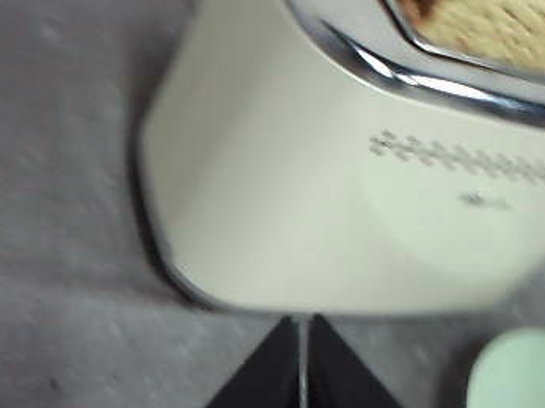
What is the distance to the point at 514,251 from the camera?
40.2cm

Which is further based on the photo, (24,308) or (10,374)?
(24,308)

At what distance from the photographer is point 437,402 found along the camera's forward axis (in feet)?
1.38

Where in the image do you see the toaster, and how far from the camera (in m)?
[387,181], 0.313 m

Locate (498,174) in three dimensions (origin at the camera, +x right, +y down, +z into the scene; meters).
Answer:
(0.107, -0.014, 0.333)

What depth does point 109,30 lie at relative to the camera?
52.6 centimetres

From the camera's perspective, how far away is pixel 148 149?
15.91 inches

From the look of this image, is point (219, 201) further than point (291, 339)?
Yes

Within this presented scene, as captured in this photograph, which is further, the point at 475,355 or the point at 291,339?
the point at 475,355

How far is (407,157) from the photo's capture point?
304mm

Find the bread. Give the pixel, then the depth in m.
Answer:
(508, 11), 0.325 m

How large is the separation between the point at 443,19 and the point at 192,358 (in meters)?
0.21

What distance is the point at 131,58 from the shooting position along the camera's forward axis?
20.22 inches

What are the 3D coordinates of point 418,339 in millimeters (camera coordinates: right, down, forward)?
(92, 85, 449)

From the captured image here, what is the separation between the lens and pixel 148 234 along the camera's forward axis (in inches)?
16.07

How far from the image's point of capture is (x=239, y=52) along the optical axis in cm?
31.5

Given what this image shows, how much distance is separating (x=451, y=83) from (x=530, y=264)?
0.607 ft

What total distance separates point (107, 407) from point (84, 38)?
0.28 metres

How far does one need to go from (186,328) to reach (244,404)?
29.0 cm
